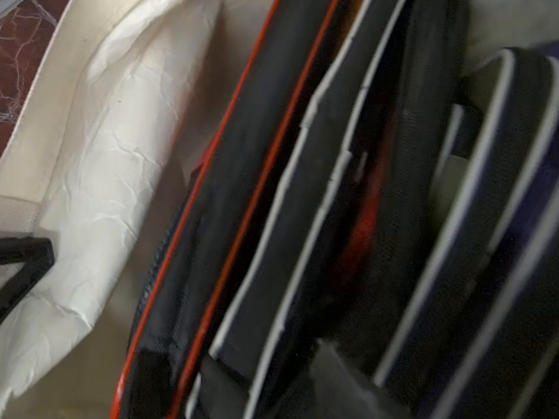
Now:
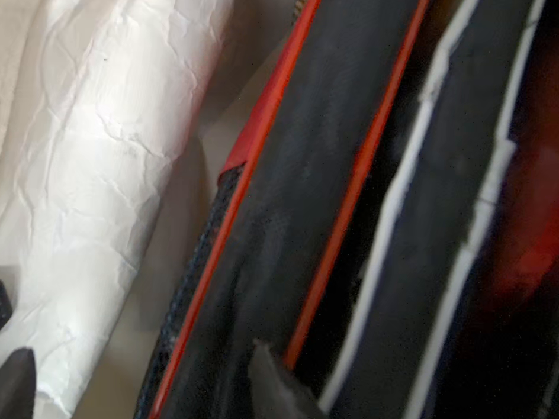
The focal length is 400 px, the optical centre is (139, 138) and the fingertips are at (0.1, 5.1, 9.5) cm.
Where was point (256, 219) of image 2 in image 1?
[210, 189]
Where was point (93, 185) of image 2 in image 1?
[109, 180]
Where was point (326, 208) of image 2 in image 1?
[249, 183]
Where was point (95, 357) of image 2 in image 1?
[108, 290]
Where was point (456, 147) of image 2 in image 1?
[318, 152]
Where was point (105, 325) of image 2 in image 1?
[114, 270]
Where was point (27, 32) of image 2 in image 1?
[77, 81]
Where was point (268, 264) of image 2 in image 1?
[217, 212]
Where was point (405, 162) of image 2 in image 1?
[291, 160]
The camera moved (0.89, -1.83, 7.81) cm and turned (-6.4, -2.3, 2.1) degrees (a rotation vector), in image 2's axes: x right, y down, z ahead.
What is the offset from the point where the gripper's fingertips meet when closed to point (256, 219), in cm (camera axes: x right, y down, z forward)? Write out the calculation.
Same point in image 1: (210, 189)
Lens distortion: small
With the camera's turn undone = (210, 189) rotated by (6.4, 2.3, -2.1) degrees = (227, 141)
Disparity in y = 141 - 219 = -78 px
Pixels from centre = 141 - 138 = 3 px
Depth = (focal length * move down - pixels from centre * move ahead) / disparity = (400 * (-1.83) - 3 * 7.81) / (-78) = (-732 - 23.43) / (-78) = -755.43 / (-78) = 9.7 cm
Right of the camera ≈ 2.8 cm
Down from the camera ≈ 1.8 cm
From the fingertips = (right, down, depth) - fingertips = (2.8, 1.8, 9.7) - (0.1, 5.1, 9.5) = (2.7, -3.3, 0.2) cm
If I closed now, would that point be between the fingertips? no
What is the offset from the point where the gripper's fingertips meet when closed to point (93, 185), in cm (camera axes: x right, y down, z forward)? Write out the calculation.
Same point in image 1: (109, 180)
Lens distortion: small
With the camera's turn undone = (109, 180) rotated by (6.4, 2.3, -2.1) degrees = (126, 136)
Disparity in y = 136 - 185 = -49 px
Pixels from centre = 136 - 138 = -2 px
Depth = (focal length * move down - pixels from centre * move ahead) / disparity = (400 * (-1.83) - (-2) * 7.81) / (-49) = (-732 - (-15.62)) / (-49) = -716.38 / (-49) = 14.6 cm
Right of the camera = (x - centre x) * depth / focal length = (93 - 139) * 14.6 / 400 = -1.7 cm
Down from the camera = (y - centre y) * depth / focal length = (185 - 138) * 14.6 / 400 = 1.7 cm
From the fingertips = (right, down, depth) - fingertips = (-1.7, 1.7, 14.6) - (0.1, 5.1, 9.5) = (-1.8, -3.4, 5.1) cm
If I closed now, would that point be between the fingertips? no
